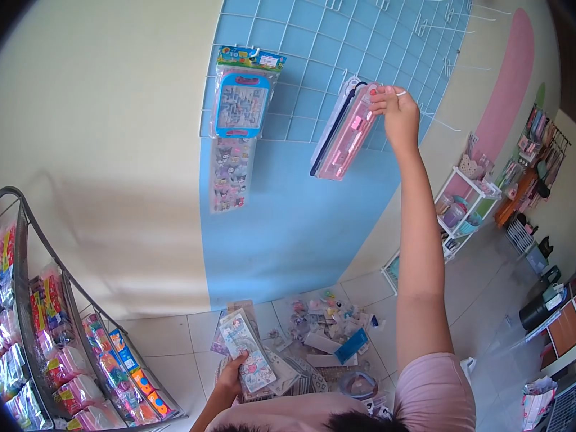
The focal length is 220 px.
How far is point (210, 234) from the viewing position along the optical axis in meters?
0.566

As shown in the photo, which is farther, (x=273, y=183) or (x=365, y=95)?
(x=273, y=183)

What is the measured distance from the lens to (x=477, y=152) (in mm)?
763

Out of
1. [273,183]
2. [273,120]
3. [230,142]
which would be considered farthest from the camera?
[273,183]

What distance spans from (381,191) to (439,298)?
51.5 centimetres

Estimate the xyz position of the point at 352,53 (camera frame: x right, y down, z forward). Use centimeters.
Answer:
(12.6, -33.1, 34.5)

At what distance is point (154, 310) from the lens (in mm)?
709

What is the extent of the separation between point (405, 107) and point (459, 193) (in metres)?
1.277

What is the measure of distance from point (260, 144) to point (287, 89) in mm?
126

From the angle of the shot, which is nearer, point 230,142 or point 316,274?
point 230,142

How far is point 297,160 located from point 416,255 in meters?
0.324

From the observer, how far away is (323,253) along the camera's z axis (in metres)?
0.850

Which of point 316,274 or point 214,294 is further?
point 316,274

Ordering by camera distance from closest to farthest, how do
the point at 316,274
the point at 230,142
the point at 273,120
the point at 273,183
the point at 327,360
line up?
the point at 230,142, the point at 273,120, the point at 273,183, the point at 327,360, the point at 316,274

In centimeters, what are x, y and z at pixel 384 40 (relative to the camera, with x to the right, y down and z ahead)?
(20.7, -38.7, 33.5)

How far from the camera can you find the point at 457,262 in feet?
4.885

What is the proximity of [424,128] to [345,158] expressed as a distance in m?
0.392

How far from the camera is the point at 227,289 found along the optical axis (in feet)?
2.566

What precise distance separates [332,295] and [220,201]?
0.841 metres

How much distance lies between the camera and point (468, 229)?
0.816 m

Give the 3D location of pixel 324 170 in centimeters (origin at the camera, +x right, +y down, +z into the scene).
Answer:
(7.2, -9.0, 42.6)

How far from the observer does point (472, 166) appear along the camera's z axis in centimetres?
68.1

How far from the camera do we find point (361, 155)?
559mm
